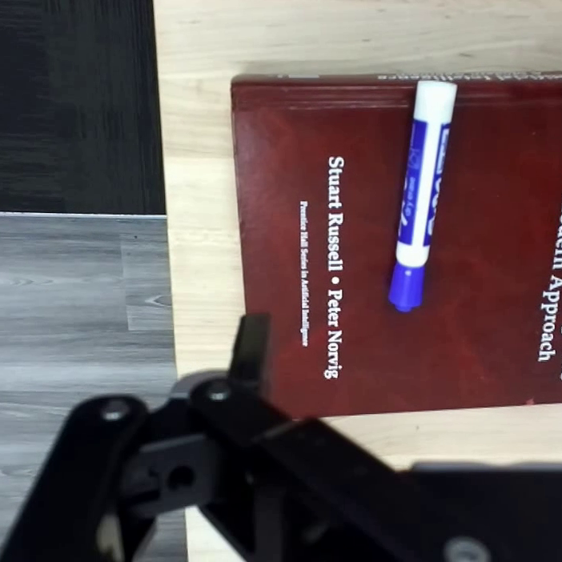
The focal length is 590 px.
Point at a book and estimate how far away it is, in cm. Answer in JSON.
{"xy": [493, 254], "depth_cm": 32.8}
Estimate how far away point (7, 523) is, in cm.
151.8
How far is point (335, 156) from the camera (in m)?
0.30
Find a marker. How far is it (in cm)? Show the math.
Pixel: (422, 194)
Endpoints: (406, 312), (437, 81)
Size in the image = sqrt((437 - 406)**2 + (312 - 81)**2) = 233 px
Actual size ~ 12.0 cm
Depth = focal length * actual size / size in the image = 590 * 12.0 / 233 = 30.4 cm
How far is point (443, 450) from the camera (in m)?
0.42
